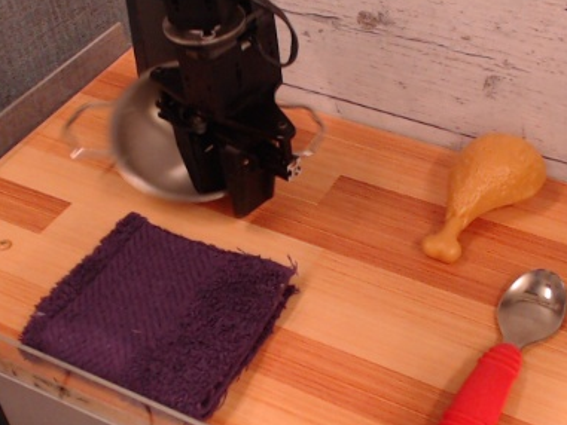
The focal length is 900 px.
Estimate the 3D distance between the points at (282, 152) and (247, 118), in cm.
2.4
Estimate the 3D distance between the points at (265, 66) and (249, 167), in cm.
5.3
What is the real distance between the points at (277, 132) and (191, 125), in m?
0.066
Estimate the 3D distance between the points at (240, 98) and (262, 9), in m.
0.046
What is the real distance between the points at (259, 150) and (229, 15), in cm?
7.0
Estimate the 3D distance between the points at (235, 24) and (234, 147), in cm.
6.3
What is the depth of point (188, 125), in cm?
48.7
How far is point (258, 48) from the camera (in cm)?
45.8
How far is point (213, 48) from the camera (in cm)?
43.4
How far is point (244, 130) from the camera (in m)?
0.467
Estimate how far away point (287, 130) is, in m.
0.446
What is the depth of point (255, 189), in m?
0.498
